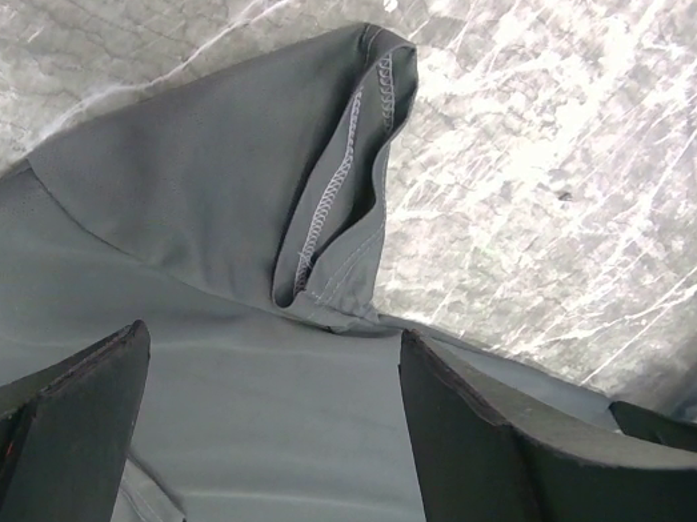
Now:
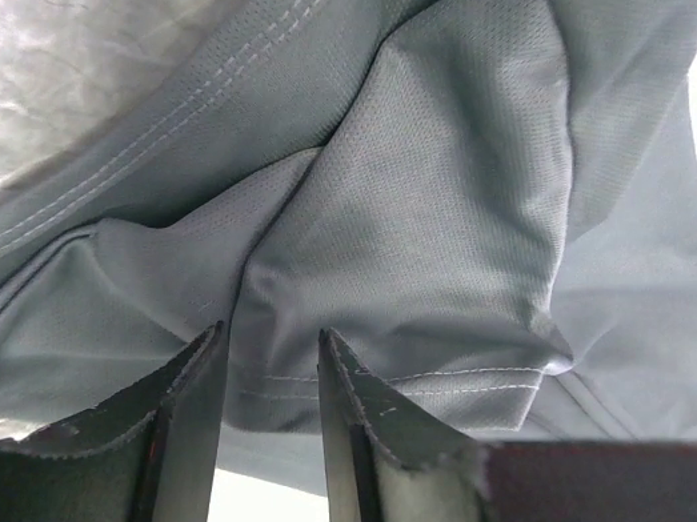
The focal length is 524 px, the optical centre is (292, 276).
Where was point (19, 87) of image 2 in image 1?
out of view
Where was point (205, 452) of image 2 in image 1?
on the gripper
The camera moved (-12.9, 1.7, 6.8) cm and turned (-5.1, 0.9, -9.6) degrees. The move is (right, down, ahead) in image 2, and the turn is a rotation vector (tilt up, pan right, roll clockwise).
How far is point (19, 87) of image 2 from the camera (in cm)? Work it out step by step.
In image 1: out of view, so can't triangulate
Estimated depth ~ 11.5 cm
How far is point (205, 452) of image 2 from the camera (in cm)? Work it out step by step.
In image 1: it moves with the camera, so can't triangulate
Estimated depth ~ 11.6 cm
